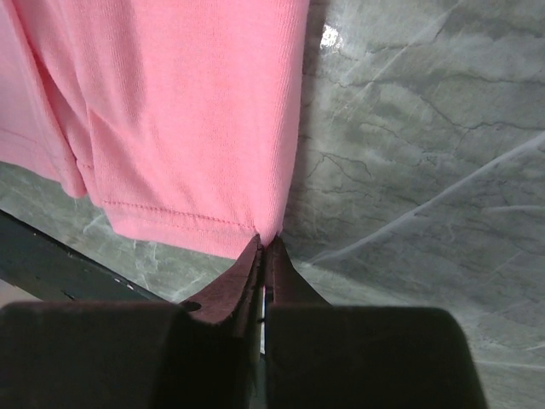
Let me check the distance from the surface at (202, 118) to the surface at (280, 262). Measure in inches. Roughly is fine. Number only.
2
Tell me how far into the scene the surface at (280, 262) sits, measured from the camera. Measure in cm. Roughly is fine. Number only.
11
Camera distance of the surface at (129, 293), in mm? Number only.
244
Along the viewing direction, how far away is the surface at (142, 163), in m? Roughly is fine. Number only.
0.14
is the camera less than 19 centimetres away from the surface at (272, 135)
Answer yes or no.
yes
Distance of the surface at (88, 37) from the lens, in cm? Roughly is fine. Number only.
11
